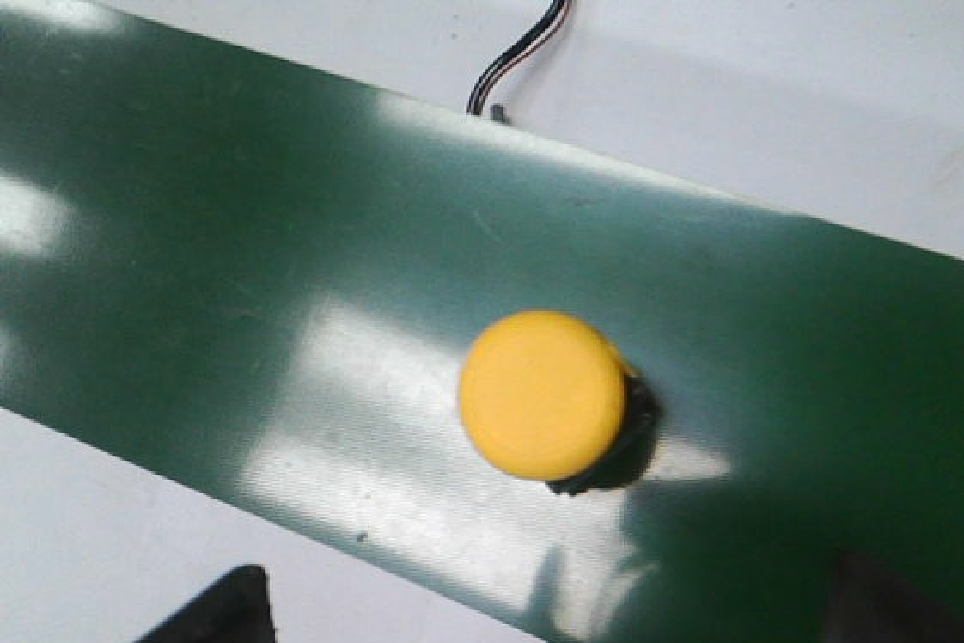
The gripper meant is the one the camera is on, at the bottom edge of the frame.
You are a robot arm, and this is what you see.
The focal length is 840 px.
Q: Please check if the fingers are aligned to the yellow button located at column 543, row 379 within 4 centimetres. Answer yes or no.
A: yes
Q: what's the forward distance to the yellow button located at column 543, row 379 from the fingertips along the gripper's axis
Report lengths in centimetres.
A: ~2.5 centimetres
